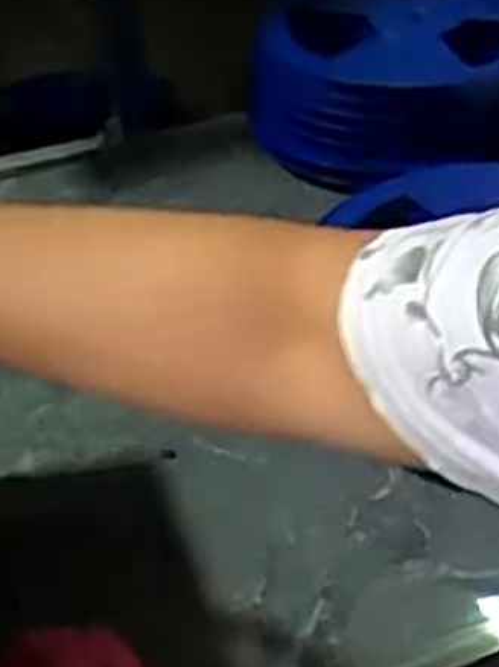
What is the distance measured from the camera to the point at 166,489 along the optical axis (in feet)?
3.05

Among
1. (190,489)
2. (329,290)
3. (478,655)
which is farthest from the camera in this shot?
(190,489)

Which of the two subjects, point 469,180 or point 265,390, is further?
point 469,180

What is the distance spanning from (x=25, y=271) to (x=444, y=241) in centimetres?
15.7

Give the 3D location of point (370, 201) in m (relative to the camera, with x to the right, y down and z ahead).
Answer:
(0.105, -0.114, 1.015)

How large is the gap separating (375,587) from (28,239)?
45.6 cm

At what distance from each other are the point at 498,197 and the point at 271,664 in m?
0.49

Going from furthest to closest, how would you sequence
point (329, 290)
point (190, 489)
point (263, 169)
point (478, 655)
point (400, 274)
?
point (263, 169), point (190, 489), point (478, 655), point (329, 290), point (400, 274)

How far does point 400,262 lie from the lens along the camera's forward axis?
373 mm

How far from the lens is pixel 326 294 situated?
42.1 centimetres

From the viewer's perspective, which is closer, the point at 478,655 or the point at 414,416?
the point at 414,416

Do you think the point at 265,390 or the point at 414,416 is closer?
the point at 414,416

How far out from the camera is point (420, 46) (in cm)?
118.1

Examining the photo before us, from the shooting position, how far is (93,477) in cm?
93.0

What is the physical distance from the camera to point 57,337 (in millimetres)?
432

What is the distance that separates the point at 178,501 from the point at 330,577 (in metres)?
0.17

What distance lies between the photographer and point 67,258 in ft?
1.41

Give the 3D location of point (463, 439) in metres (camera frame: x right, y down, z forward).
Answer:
(0.068, 0.033, 0.365)

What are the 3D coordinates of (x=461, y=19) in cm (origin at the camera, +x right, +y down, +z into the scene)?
(22.0, -32.5, 121.2)

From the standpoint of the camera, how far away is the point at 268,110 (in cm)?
120.8

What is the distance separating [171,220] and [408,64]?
0.78 m

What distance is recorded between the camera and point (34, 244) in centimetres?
43.2

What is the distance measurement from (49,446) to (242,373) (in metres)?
0.52
